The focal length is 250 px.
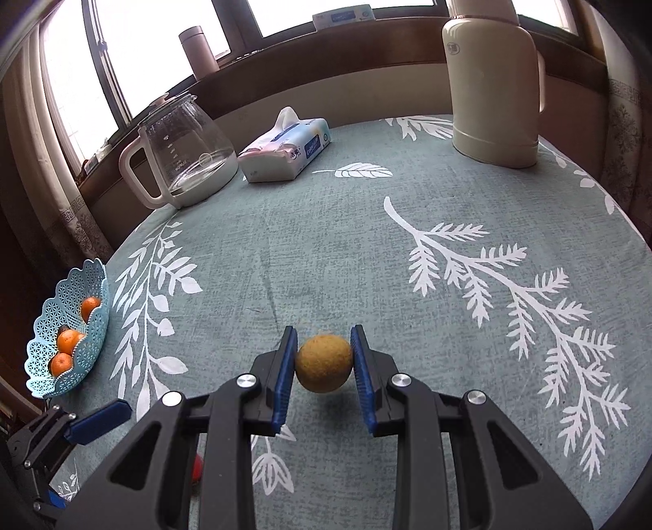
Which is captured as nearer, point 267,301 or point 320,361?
point 320,361

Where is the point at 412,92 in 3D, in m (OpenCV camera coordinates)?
(0.187, -0.374, 0.409)

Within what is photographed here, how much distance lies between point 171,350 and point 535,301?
0.896 ft

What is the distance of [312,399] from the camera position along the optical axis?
12.4 cm

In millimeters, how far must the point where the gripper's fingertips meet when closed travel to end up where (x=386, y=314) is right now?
42

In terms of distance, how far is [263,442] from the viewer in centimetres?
11.2

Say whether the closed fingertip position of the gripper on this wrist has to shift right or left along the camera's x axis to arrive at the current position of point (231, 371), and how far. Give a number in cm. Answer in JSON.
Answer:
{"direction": "left", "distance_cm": 6.3}

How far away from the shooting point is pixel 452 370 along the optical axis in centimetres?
11.1

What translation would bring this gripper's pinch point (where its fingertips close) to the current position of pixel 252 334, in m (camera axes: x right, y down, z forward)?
(-0.052, 0.009, 0.038)

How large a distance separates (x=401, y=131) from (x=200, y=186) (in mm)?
341

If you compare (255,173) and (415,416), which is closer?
(415,416)

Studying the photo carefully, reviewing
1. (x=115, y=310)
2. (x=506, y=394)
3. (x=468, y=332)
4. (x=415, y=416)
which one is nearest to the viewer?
(x=415, y=416)

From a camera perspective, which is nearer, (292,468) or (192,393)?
(292,468)

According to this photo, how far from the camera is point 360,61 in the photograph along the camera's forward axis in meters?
0.381

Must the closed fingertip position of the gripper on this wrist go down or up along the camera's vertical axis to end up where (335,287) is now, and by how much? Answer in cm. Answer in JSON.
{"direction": "up", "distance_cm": 2.4}

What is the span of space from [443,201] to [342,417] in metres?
0.187

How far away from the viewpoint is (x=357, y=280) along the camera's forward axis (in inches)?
6.75

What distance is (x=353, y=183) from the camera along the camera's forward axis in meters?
0.255

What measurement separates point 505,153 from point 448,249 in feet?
0.588

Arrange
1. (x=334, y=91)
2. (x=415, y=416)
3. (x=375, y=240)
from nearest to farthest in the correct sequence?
1. (x=415, y=416)
2. (x=375, y=240)
3. (x=334, y=91)

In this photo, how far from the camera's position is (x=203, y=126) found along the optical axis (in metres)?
0.341

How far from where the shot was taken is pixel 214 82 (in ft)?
1.409

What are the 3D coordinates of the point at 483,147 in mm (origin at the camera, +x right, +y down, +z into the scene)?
(188, -144, 227)

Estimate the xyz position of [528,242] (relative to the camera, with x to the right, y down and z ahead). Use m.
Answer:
(0.158, -0.021, 0.145)

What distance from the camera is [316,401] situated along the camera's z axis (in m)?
0.123

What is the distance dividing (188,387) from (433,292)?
18.2 cm

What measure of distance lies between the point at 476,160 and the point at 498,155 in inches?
1.24
